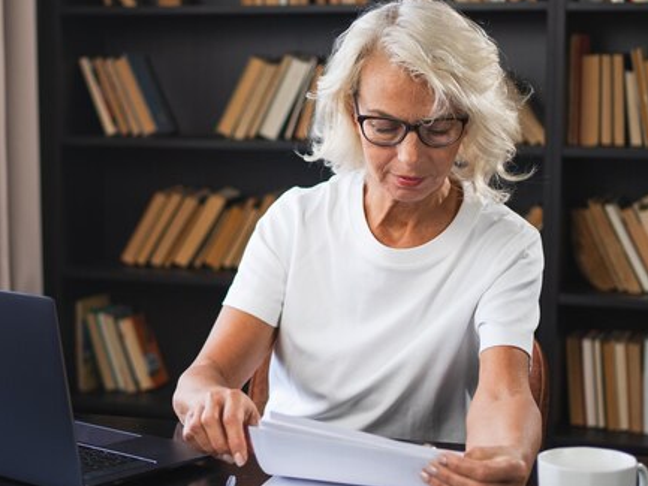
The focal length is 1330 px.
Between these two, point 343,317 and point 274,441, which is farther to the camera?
point 343,317

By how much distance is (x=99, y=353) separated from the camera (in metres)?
3.90

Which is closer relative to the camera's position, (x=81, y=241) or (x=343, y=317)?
(x=343, y=317)

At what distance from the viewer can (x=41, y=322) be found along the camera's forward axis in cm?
147

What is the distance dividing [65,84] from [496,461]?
2.55 meters

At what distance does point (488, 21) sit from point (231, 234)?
3.04ft

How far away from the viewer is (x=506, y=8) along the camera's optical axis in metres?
3.43

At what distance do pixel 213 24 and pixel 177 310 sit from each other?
873 millimetres

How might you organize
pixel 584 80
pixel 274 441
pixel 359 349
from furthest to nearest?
pixel 584 80, pixel 359 349, pixel 274 441

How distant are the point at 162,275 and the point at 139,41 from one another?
2.44 ft

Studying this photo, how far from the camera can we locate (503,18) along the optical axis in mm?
3700

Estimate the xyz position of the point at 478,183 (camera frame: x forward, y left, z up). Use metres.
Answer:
(2.16, -0.25, 0.10)

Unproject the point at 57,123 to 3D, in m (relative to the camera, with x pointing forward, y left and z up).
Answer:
(3.77, 0.76, 0.34)

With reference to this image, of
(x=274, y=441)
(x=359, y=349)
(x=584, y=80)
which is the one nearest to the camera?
(x=274, y=441)

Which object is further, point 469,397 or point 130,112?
point 130,112

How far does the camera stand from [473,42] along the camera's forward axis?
2.04 meters

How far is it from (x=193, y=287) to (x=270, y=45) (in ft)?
2.53

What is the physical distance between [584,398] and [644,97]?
0.81m

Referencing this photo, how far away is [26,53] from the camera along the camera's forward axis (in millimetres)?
3585

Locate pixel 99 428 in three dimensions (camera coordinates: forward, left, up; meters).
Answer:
(1.84, 0.31, -0.26)

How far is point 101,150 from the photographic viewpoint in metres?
4.05

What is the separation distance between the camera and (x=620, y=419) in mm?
3557

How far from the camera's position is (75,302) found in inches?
154
